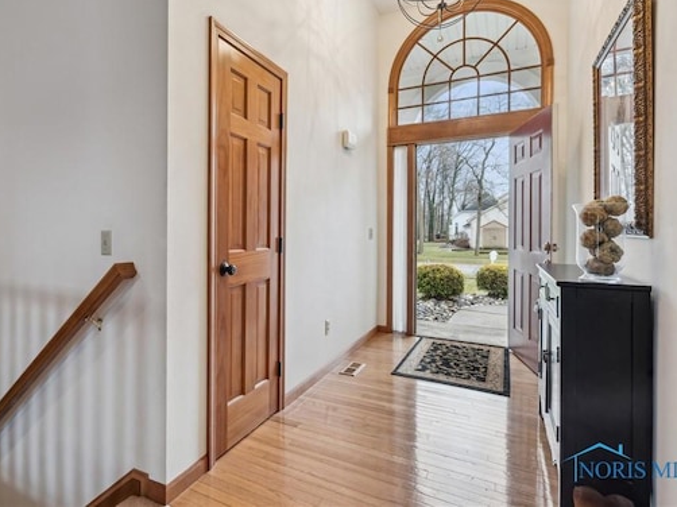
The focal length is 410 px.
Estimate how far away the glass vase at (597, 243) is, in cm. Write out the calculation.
Edge pixels: (610, 195), (609, 281)
Actual size ~ 34.8 cm
Apparent size = sqrt((610 - 609)**2 + (281 - 195)**2) = 86 px
Distance from the camera = focal length * actual size / apparent size = 410 * 34.8 / 86 = 165.9 cm
